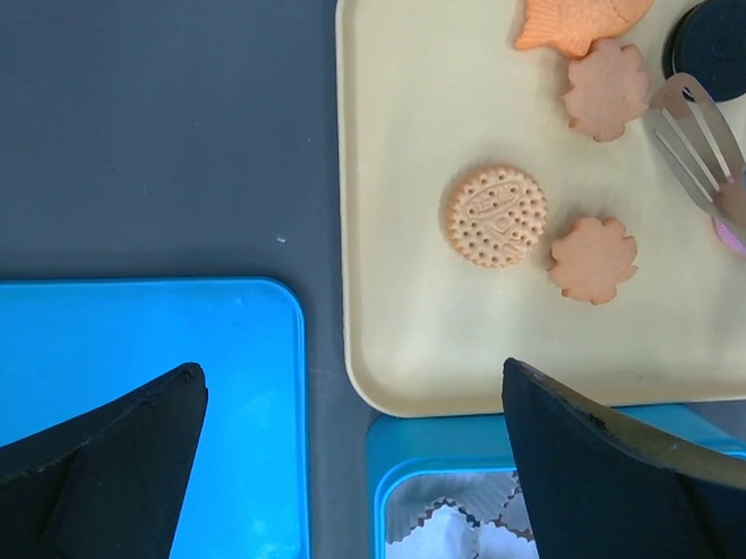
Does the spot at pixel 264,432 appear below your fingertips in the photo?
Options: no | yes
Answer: yes
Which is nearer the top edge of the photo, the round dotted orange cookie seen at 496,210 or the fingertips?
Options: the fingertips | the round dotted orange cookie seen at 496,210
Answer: the round dotted orange cookie seen at 496,210
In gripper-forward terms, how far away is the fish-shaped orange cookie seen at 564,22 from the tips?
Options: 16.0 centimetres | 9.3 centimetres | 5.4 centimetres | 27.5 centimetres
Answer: 16.0 centimetres
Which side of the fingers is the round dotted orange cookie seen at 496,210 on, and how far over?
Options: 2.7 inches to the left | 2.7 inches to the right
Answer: 2.7 inches to the right
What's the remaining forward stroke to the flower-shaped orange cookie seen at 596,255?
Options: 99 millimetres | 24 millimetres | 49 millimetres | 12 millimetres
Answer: 99 millimetres
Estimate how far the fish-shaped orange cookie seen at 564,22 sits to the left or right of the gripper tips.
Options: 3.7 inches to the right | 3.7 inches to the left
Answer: 3.7 inches to the right
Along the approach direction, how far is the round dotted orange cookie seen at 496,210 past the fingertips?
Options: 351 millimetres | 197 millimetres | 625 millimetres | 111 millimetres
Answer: 111 millimetres
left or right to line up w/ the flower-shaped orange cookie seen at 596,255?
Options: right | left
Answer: right
